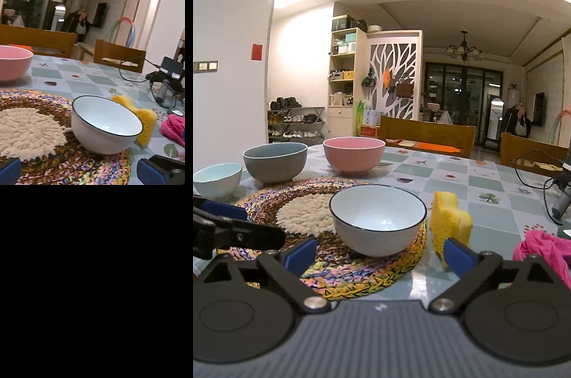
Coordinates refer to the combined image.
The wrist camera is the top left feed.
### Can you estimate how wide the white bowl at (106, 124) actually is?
That'd be about 0.095 m.

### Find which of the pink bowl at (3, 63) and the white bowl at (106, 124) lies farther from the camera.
The pink bowl sits farther back.

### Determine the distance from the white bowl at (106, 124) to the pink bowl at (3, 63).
My estimate is 0.264 m.

